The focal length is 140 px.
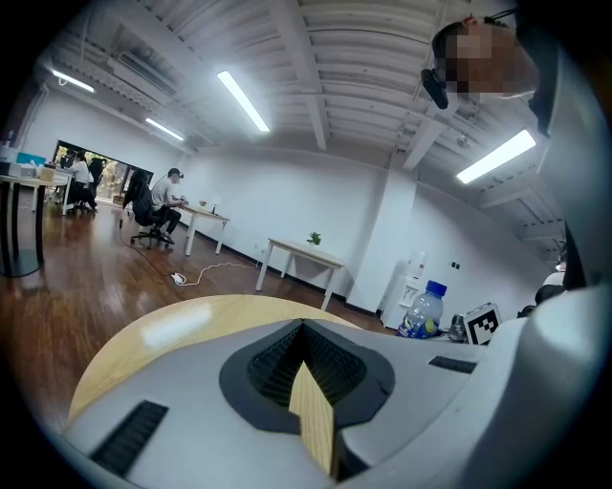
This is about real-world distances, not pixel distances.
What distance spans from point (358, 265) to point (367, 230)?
65.0cm

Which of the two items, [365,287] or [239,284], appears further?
[365,287]

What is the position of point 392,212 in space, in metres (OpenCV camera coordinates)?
(1.419, -0.518, 2.136)

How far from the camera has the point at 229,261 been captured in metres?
2.553

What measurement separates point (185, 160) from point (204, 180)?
172.8 centimetres

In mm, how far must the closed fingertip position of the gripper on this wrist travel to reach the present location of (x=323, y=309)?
1774

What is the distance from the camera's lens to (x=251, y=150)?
3.026 metres

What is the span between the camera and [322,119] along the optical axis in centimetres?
183.6

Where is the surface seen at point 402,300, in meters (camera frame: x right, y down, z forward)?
(1.470, 0.863, 1.893)

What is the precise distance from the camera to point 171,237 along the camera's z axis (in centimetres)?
238.5

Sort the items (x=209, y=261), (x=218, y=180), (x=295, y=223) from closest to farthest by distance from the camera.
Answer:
(x=209, y=261) → (x=295, y=223) → (x=218, y=180)

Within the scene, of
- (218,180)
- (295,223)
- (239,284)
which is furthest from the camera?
(218,180)

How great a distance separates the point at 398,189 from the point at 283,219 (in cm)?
215.4

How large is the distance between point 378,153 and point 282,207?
2131 millimetres

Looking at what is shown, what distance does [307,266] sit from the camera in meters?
2.696

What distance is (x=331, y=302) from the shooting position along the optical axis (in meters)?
2.348

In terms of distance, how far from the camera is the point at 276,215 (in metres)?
2.850

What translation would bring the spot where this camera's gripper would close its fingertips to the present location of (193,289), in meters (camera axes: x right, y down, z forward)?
(-1.227, 0.447, 1.199)

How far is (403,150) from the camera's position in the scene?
201.9 centimetres

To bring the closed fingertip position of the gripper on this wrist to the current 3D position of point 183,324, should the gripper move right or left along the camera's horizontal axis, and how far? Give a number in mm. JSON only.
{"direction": "left", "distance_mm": 230}

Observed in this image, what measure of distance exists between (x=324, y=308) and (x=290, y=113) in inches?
126.65

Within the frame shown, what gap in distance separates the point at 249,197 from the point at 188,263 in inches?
73.49

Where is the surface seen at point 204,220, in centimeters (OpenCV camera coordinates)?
(-271.8, -64.3, 339.4)

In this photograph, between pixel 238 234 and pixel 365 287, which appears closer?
pixel 365 287

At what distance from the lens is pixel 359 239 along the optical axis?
2.468 meters

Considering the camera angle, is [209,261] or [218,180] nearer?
[209,261]

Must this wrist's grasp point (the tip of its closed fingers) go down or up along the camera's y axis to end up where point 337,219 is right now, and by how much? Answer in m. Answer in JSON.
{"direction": "up", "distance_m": 0.504}
